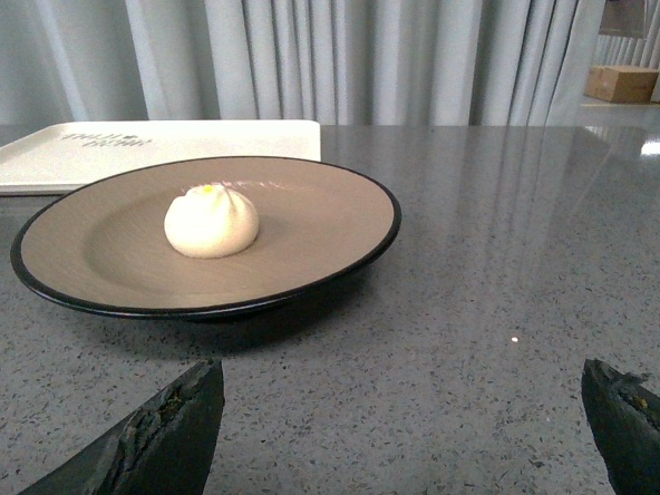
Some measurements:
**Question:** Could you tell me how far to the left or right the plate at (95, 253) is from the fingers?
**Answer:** 162 millimetres left

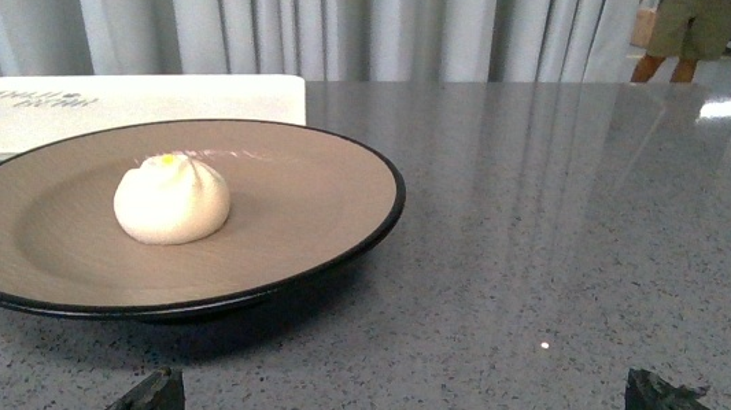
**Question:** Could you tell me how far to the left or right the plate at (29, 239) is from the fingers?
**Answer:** 160 millimetres left

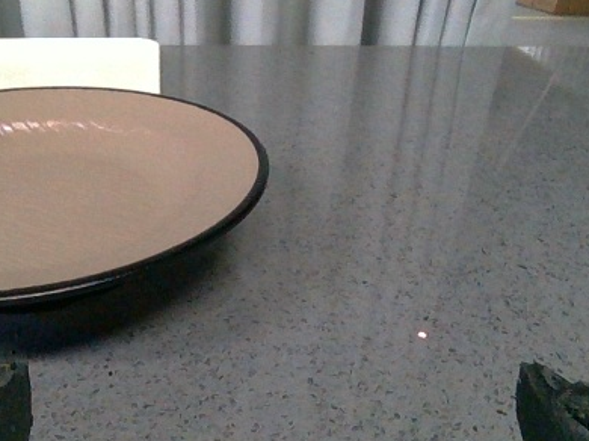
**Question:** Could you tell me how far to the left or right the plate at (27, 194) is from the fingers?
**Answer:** 104 millimetres left

